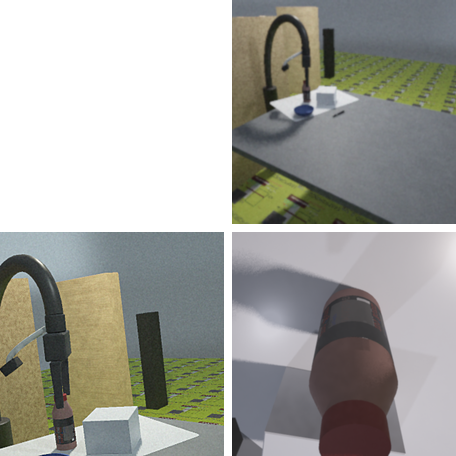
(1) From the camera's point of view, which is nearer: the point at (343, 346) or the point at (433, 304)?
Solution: point at (343, 346)
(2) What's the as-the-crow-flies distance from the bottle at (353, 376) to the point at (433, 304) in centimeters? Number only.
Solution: 12.0
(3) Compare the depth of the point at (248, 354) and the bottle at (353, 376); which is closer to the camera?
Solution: bottle at (353, 376)
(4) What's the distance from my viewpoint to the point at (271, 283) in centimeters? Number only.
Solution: 19.8
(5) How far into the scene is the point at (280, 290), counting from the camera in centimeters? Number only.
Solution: 20.1
